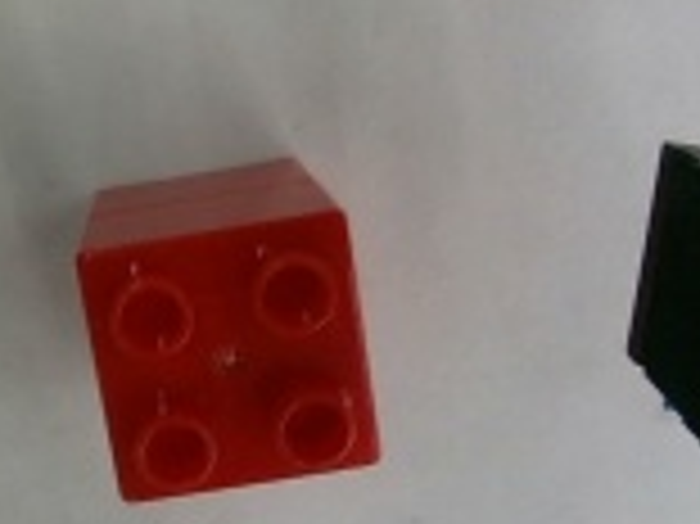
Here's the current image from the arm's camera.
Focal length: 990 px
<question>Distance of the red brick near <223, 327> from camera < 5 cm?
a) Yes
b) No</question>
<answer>b</answer>
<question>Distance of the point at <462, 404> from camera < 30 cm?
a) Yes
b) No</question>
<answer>a</answer>
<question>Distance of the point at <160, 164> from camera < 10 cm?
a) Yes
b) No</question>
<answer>b</answer>
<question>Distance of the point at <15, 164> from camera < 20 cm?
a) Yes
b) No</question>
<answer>a</answer>
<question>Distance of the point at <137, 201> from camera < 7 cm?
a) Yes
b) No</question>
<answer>b</answer>
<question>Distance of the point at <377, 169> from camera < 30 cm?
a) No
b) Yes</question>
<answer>b</answer>
